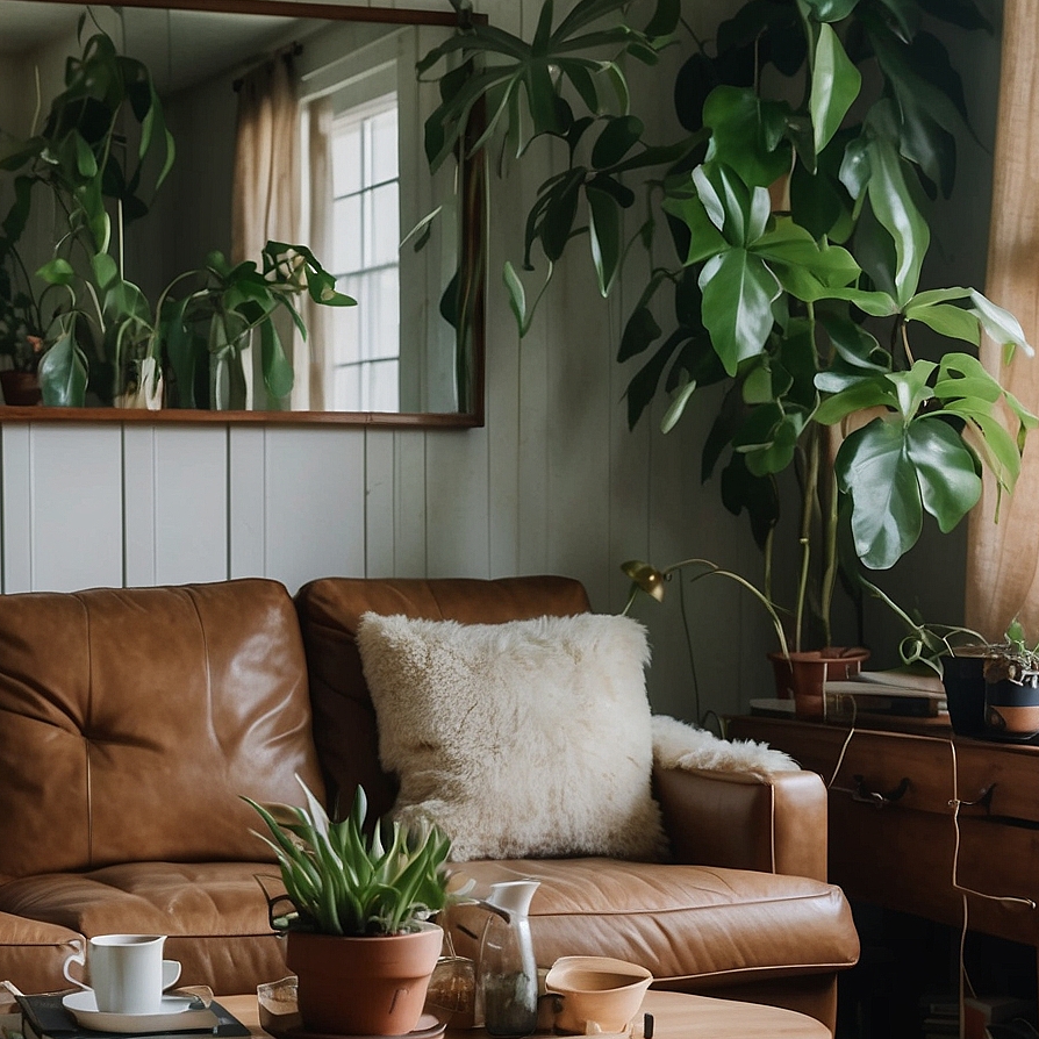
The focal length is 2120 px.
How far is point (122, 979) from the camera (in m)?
2.254
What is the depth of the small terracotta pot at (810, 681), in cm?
386.1
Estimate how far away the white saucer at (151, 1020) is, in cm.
224.8
